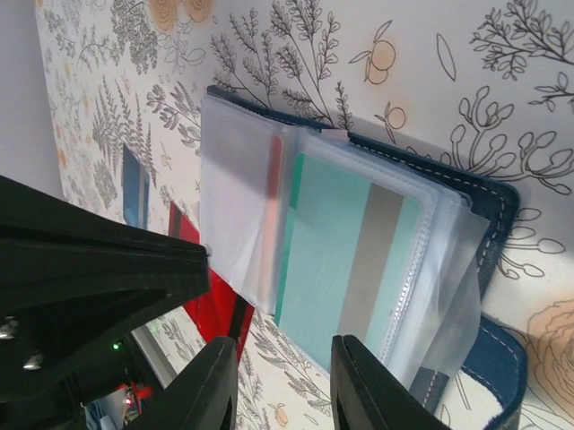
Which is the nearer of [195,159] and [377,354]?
[377,354]

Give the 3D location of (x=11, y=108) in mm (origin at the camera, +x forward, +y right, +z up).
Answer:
(524, -383, 147)

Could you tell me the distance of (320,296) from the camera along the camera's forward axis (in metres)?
0.155

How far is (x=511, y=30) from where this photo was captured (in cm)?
9.6

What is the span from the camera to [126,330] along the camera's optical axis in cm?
13.7

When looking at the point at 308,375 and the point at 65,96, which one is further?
the point at 65,96

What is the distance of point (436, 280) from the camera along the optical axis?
0.383 ft

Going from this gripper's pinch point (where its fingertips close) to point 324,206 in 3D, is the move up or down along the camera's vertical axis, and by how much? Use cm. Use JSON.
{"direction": "up", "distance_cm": 3.8}

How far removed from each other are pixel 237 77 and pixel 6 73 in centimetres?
48.4

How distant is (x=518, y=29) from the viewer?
0.095 m

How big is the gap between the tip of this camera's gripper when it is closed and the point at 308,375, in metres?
0.114

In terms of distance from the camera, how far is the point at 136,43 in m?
0.263

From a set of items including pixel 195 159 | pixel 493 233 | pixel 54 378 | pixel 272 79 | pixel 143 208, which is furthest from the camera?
pixel 143 208

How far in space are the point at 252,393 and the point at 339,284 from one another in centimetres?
14.7

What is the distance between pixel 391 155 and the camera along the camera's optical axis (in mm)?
128

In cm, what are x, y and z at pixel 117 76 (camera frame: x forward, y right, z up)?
(30.5, -13.6, 11.1)

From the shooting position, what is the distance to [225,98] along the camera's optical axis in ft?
0.645

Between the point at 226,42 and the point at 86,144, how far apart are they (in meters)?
0.302

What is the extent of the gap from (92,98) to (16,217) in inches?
11.57

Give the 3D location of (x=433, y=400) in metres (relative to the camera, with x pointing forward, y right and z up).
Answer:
(0.137, 0.053, -0.067)

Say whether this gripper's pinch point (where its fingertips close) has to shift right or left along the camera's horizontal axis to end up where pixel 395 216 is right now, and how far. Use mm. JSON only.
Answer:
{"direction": "right", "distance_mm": 33}

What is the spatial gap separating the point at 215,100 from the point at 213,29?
4.3cm

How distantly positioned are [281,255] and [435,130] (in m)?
0.083

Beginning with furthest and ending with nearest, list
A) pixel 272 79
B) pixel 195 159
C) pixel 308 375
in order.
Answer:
pixel 195 159, pixel 308 375, pixel 272 79

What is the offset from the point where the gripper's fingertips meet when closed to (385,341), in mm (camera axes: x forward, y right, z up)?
(39, 34, -9)

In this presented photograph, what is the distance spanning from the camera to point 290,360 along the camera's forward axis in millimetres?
207

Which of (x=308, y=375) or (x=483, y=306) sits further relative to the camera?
(x=308, y=375)
